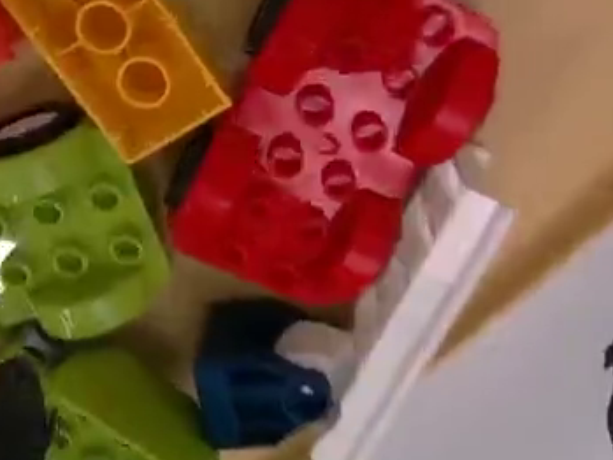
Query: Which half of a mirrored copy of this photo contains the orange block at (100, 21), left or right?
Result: right
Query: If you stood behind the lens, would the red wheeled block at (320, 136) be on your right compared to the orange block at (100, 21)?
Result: yes
